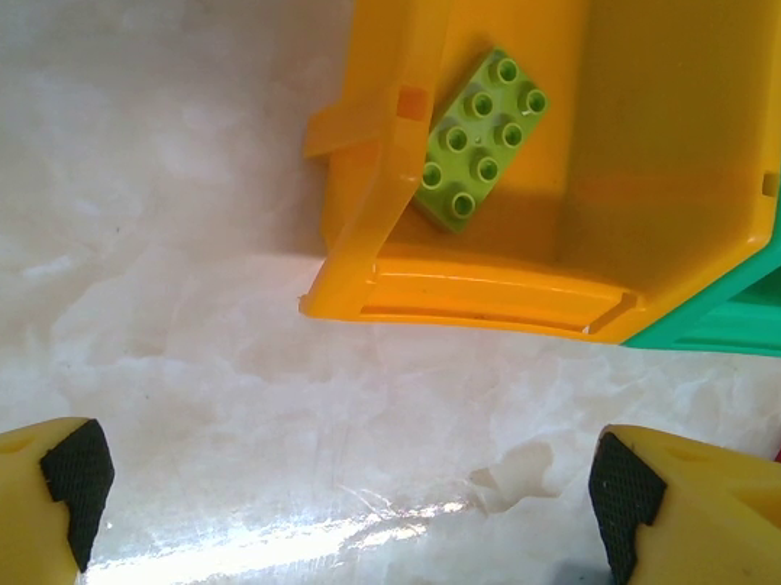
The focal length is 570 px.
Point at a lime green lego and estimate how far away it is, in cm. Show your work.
Position in the image: (490, 120)
Edge pixels: (423, 212), (522, 71)
Size in the image = √((522 - 423)² + (212 - 71)²) = 172 px
True size ≈ 6.3 cm
Distance from the camera = focal length · true size / size in the image = 570 · 6.3 / 172 = 20.9 cm
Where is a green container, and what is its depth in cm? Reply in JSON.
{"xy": [761, 309], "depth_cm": 21.0}
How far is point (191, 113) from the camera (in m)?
0.182
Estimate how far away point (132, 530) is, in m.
0.183
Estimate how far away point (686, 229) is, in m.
0.182
